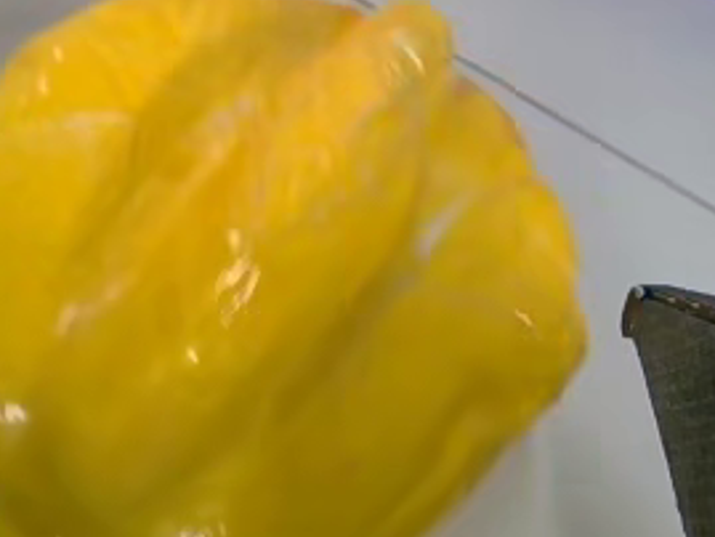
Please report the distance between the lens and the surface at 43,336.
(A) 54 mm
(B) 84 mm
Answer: B
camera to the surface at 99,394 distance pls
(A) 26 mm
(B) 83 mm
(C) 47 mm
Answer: B
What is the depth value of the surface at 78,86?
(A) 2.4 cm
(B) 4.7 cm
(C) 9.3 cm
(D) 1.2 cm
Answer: C
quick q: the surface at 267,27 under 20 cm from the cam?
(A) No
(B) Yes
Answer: B
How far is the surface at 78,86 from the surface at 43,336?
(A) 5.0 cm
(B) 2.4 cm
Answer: B
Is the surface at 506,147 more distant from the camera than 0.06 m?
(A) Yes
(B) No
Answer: A
